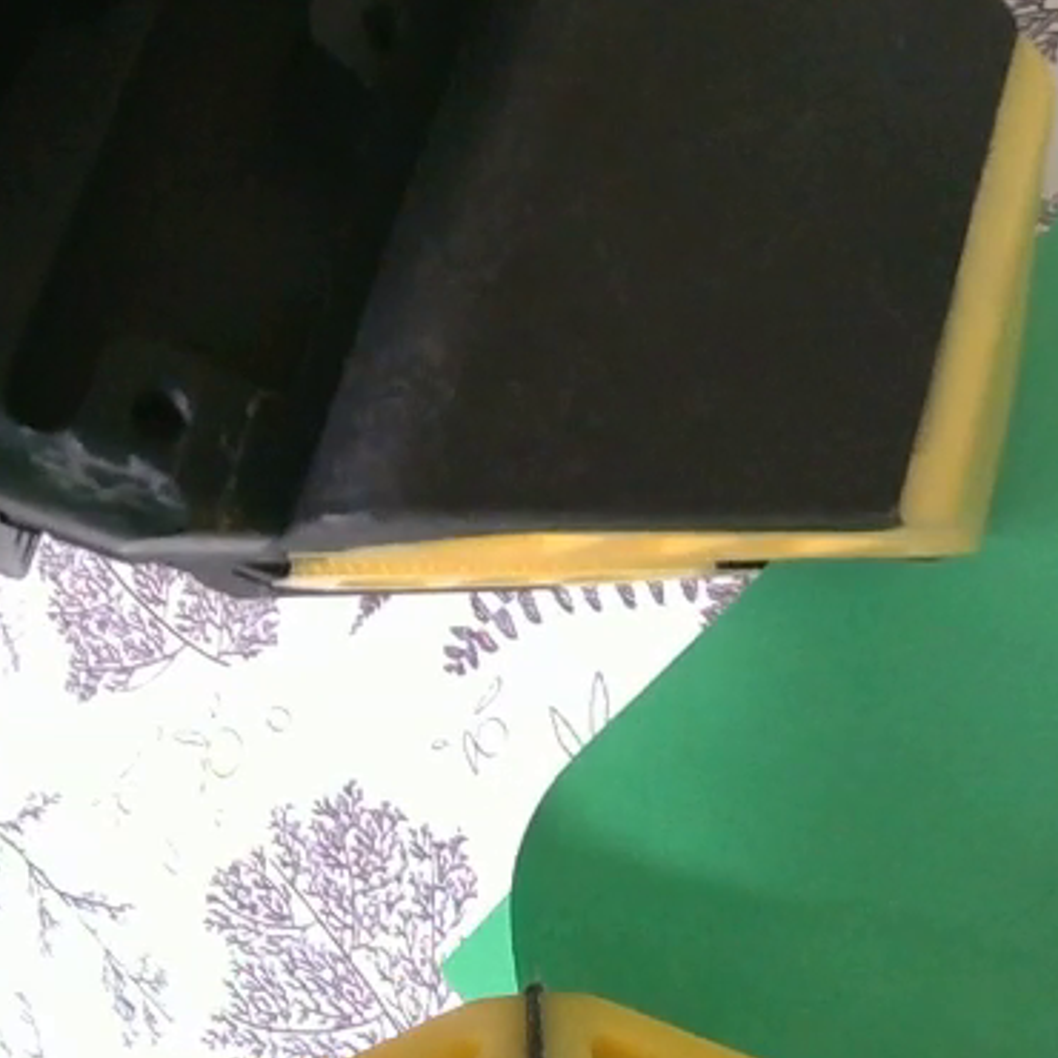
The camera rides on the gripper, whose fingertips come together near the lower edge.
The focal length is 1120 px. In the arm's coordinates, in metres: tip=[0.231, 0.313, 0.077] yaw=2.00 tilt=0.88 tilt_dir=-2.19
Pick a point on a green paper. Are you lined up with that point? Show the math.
Green paper: at (1030, 842)
Where the gripper would land if it went straight down: (775, 1014)
Offset right in the picture ≈ 0.033 m
Offset up in the picture ≈ 0.020 m
Picture right, in the arm's axes = (cos(yaw), sin(yaw)) = (cos(2.00), sin(2.00)) = (-0.416, 0.909)
Picture up, in the arm's axes = (-sin(yaw), cos(yaw)) = (-0.909, -0.416)
Move = offset right × picture right + offset up × picture up = 0.033 × (-0.416, 0.909) + 0.020 × (-0.909, -0.416) = (-0.032, 0.022) m
Target = tip + move = (0.231, 0.313) + (-0.032, 0.022) = (0.199, 0.335) m
Length of the move = √((-0.032)² + 0.022²) = 0.039 m
Lined up (within 0.02 m)? 0.039 ≥ 0.02, so no
